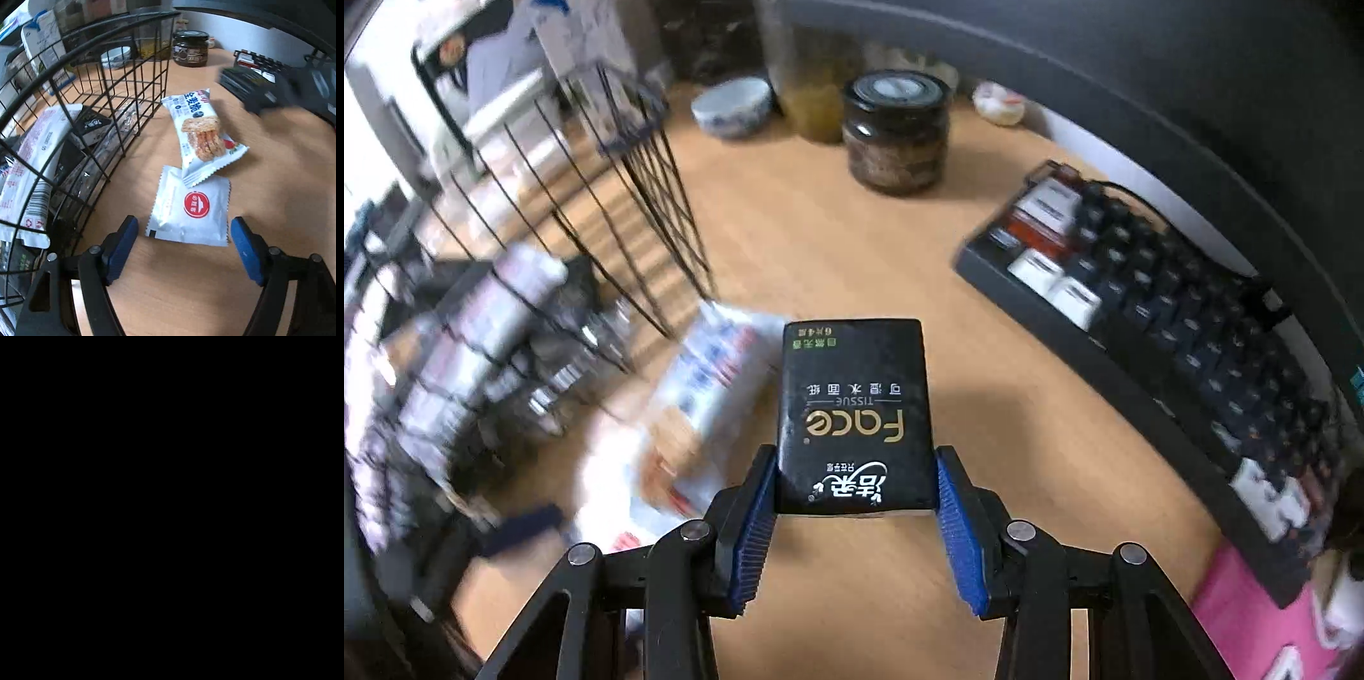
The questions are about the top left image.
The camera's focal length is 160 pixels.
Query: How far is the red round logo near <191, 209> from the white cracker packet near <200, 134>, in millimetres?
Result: 61
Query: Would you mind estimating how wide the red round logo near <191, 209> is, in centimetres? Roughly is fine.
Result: 2
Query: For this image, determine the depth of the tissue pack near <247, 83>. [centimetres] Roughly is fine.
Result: 11
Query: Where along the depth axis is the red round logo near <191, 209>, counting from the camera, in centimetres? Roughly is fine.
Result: 13
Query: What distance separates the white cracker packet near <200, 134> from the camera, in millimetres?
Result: 127
